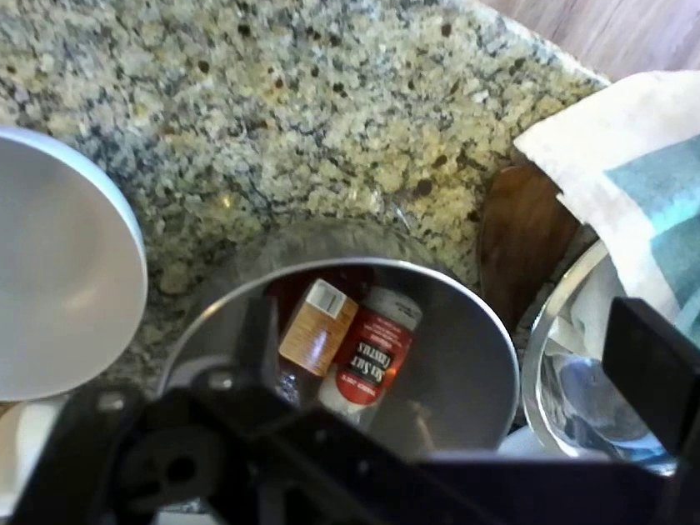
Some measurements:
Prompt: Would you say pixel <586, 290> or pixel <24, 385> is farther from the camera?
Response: Pixel <586, 290>

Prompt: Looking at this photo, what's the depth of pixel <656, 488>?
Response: About 91 mm

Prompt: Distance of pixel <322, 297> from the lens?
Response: About 368 mm

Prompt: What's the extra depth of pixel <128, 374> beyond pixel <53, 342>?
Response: About 66 mm

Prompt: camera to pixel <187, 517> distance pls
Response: About 518 mm

